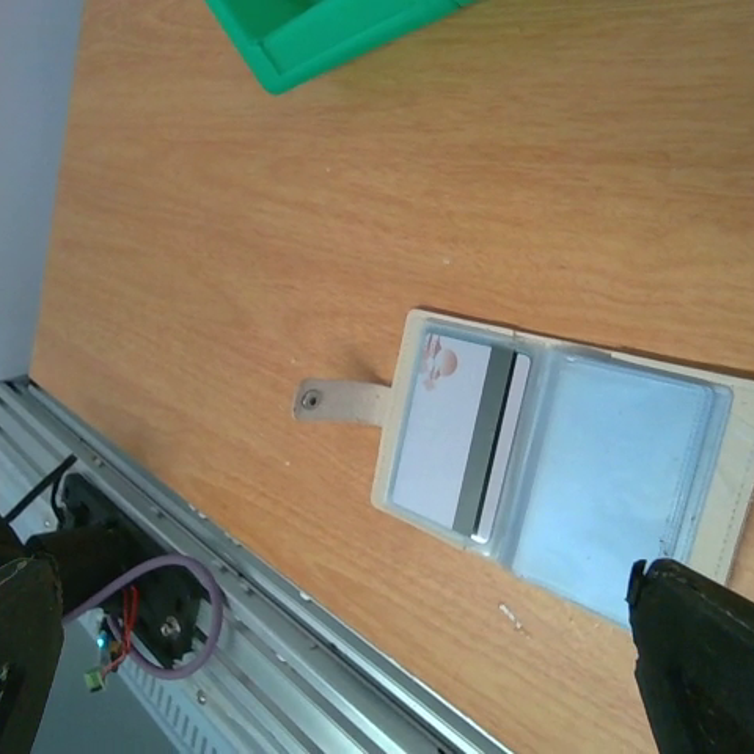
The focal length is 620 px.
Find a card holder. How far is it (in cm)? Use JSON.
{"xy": [569, 462], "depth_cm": 24.6}
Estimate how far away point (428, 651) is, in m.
0.301
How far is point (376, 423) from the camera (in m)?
0.321
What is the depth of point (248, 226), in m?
0.395
